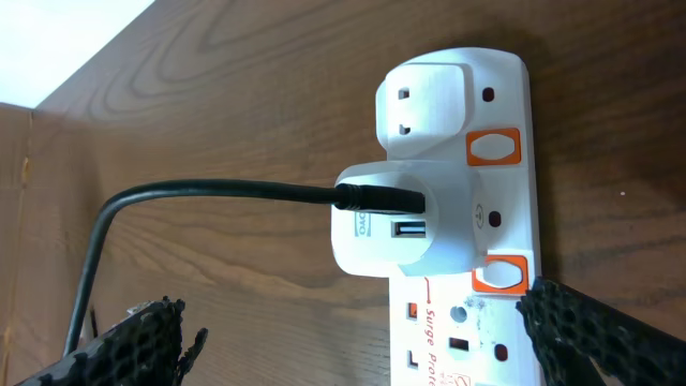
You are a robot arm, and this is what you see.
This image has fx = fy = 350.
1. Is the white adapter at (453, 253) less than 10 cm away from the gripper tips or not? Return JSON.
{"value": true}
